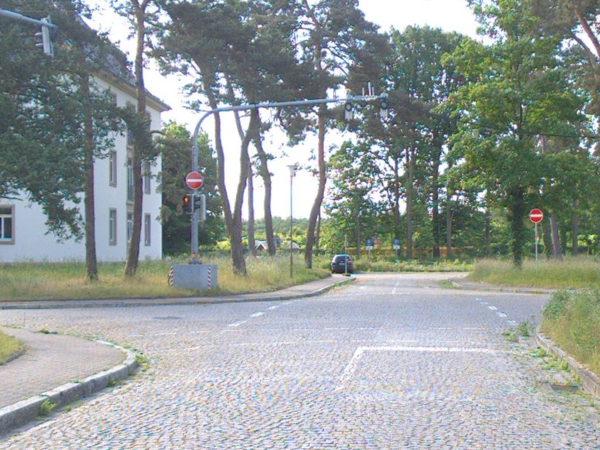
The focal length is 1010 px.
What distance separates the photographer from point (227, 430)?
8931 mm

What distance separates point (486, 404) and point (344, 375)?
2.86 m

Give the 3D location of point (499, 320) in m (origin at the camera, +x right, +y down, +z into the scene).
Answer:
(4.53, 2.08, 22.79)

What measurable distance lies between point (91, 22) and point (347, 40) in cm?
3070

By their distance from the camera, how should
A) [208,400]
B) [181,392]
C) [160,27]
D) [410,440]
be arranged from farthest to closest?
[160,27] → [181,392] → [208,400] → [410,440]

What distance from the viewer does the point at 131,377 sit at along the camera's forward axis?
46.5ft

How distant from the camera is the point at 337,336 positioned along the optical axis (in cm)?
1872

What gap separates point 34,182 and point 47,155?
4.78ft

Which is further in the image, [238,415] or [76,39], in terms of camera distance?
[76,39]

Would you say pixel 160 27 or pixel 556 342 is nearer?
pixel 556 342

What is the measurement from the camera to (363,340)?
17.9m

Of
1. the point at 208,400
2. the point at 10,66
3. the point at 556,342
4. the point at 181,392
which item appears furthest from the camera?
the point at 10,66

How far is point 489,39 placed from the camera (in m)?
50.4

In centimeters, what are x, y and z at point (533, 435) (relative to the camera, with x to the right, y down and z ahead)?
(200, 173, 854)

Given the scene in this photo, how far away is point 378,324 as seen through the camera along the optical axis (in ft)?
71.0

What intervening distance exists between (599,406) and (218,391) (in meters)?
4.28

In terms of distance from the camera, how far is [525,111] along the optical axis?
49001mm

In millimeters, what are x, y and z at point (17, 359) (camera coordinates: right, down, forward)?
(-4015, 1851, 15133)

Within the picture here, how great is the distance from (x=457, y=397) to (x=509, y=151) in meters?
37.3

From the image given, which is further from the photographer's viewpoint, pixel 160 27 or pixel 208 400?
pixel 160 27

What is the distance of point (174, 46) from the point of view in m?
38.4

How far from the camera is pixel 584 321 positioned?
15.9m

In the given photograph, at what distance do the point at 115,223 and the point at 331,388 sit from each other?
5637 cm
